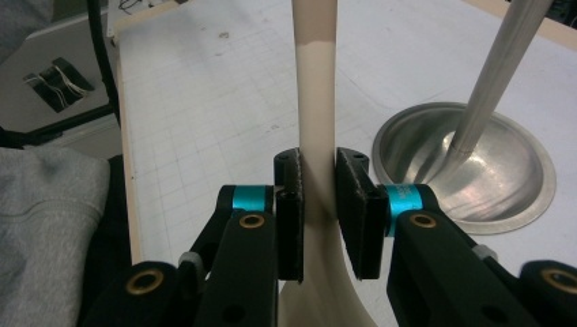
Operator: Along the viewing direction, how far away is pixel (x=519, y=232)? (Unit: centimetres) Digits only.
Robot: 21.3
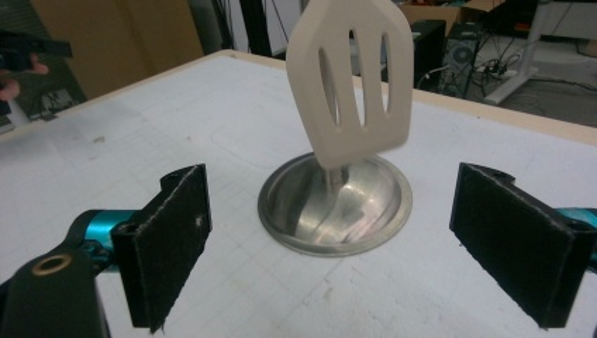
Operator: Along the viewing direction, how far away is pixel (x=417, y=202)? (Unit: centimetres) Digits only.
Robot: 26.4
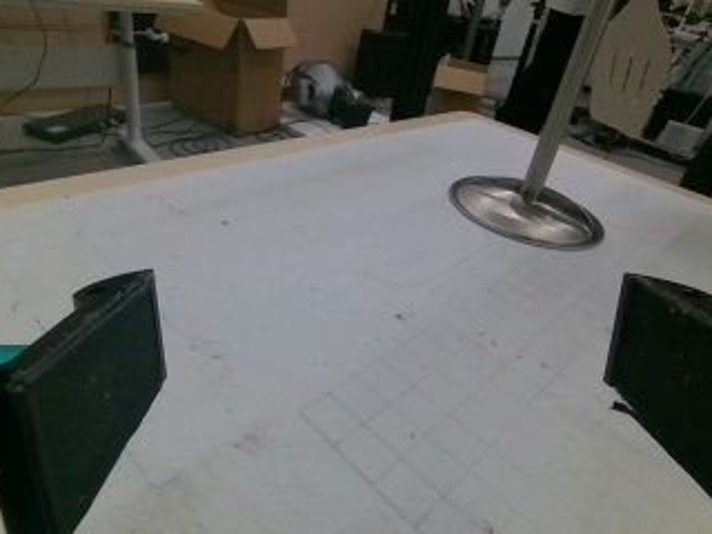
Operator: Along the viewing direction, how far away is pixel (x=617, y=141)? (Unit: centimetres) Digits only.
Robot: 305.8
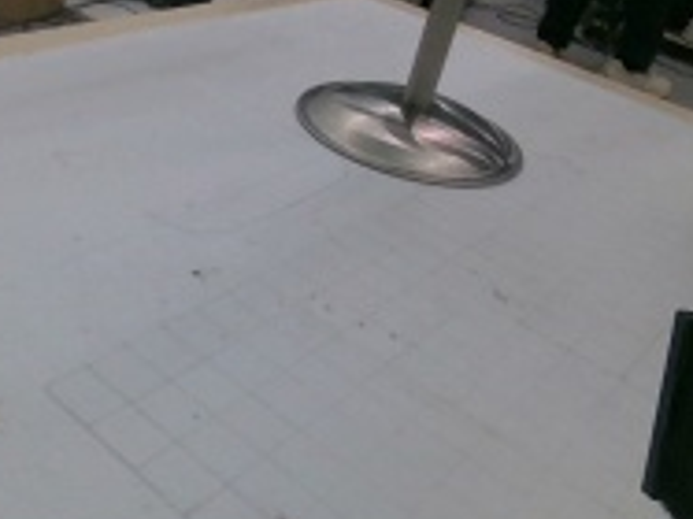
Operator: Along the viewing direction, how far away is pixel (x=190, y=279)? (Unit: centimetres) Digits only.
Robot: 34.6
